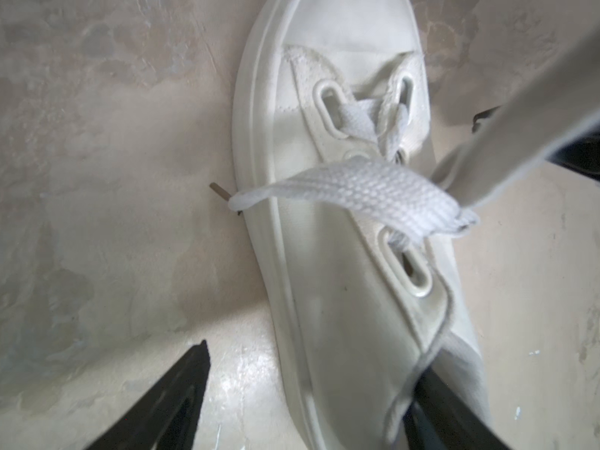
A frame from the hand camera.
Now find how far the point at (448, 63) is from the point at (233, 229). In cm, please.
About 19.6 centimetres.

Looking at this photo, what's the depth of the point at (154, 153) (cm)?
About 12.3 centimetres.

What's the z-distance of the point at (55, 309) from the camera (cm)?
About 11.2 centimetres.

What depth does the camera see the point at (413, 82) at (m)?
About 0.112 metres.

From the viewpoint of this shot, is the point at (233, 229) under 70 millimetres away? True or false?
False.

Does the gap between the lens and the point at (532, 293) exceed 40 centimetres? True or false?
False.

